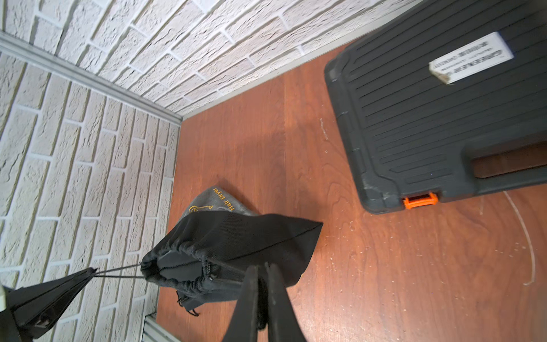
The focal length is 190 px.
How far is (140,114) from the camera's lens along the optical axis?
0.762 m

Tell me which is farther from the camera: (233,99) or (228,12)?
(233,99)

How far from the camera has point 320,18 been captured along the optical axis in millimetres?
420

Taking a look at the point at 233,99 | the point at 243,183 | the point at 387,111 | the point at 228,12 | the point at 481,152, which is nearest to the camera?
the point at 481,152

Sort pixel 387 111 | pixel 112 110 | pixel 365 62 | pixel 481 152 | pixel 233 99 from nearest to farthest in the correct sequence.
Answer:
pixel 481 152
pixel 387 111
pixel 365 62
pixel 233 99
pixel 112 110

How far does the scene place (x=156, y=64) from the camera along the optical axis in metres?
0.562

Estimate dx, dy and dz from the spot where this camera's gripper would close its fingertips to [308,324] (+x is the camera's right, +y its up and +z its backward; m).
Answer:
(0.085, -0.229, -0.273)

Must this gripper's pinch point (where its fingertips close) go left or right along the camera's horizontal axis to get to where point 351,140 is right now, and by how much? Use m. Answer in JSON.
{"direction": "right", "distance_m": 0.139}

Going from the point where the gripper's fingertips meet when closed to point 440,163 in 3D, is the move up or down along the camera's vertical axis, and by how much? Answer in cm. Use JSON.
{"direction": "up", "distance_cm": 5.5}

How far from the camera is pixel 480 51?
233mm

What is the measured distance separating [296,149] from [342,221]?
0.177 meters

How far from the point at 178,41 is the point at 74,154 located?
1.564ft

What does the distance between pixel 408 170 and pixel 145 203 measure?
84.0 centimetres

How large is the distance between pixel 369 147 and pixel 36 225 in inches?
33.07

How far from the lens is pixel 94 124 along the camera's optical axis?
650 millimetres

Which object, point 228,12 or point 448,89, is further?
point 228,12

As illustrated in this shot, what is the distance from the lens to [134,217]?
72.2 cm

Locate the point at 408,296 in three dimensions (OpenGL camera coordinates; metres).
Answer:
(0.220, -0.183, -0.292)

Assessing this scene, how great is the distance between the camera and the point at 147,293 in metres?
0.716

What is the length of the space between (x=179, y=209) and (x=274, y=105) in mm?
476

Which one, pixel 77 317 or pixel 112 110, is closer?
pixel 77 317

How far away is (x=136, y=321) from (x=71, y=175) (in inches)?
20.08

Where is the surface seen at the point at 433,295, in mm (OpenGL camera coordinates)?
(245, -172, -277)

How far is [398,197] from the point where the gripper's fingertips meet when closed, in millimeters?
242

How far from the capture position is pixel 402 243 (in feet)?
1.009

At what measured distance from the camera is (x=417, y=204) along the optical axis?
0.857 ft

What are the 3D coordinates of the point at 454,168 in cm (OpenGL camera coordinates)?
(22.7, -0.1, -22.7)
